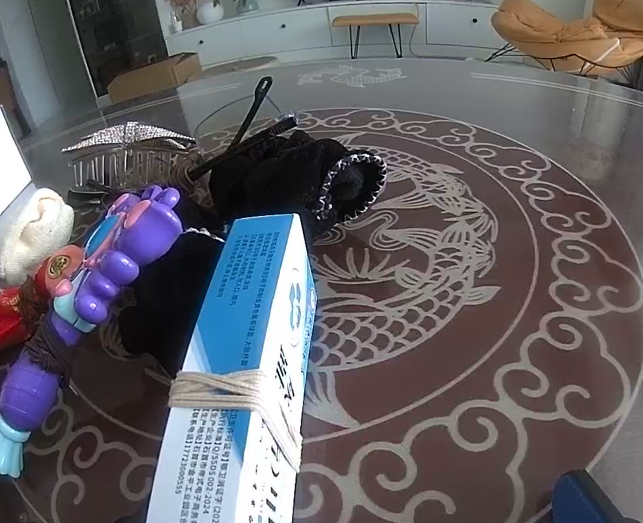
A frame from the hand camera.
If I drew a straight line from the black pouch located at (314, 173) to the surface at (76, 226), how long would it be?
Roughly 203 millimetres.
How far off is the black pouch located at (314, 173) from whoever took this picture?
Close to 158 millimetres.
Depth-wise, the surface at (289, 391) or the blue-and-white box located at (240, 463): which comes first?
The blue-and-white box located at (240, 463) is closer to the camera.
